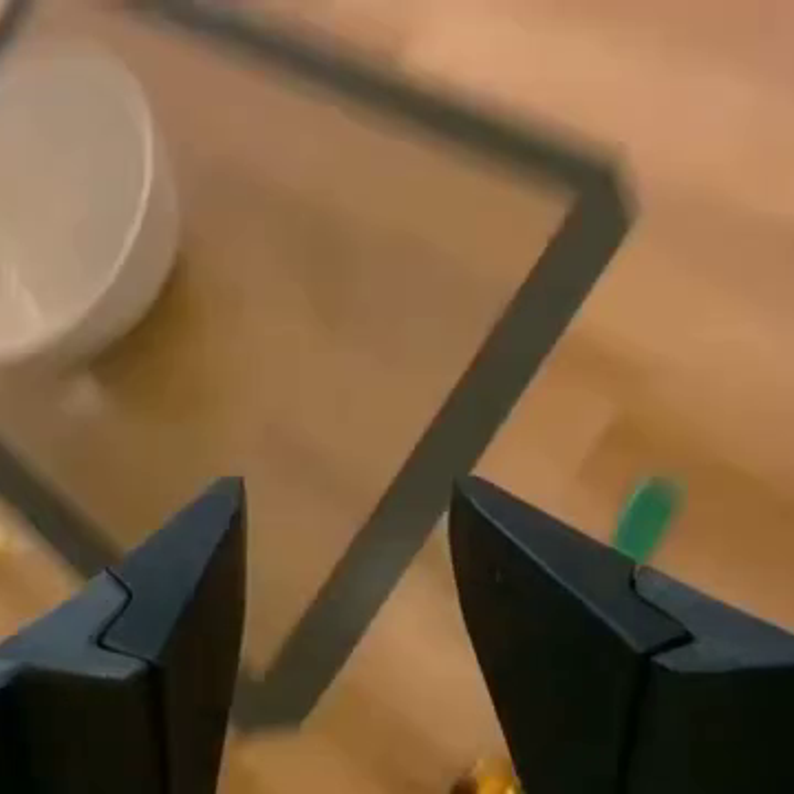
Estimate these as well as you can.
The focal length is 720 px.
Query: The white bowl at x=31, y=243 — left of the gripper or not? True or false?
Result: True
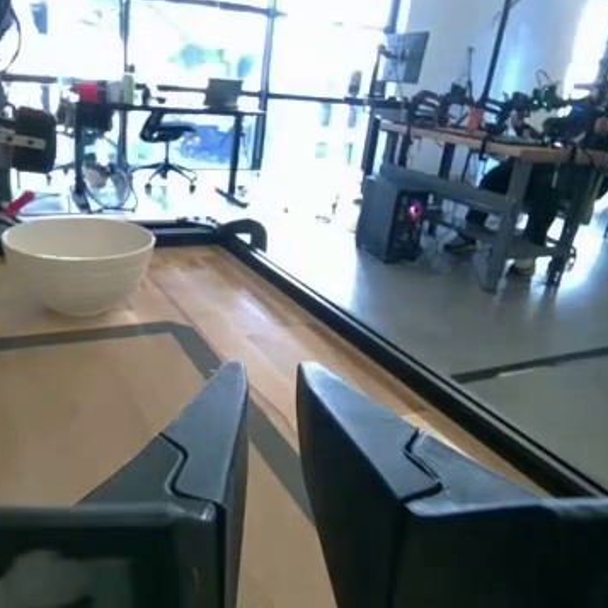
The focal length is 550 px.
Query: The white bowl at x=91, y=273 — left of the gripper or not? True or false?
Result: True
